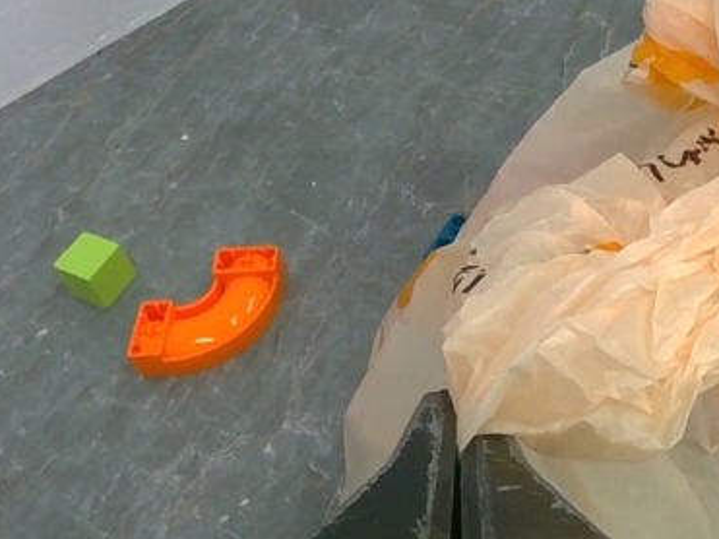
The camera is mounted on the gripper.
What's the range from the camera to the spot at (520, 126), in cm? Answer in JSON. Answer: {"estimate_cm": 48.4}
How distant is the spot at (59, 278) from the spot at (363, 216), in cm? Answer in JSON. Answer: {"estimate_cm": 16.4}
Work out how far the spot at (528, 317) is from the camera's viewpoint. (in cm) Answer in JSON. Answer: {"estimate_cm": 12.3}
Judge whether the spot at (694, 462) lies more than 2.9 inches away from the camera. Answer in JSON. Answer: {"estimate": true}
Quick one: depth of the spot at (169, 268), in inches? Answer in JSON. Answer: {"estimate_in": 18.1}
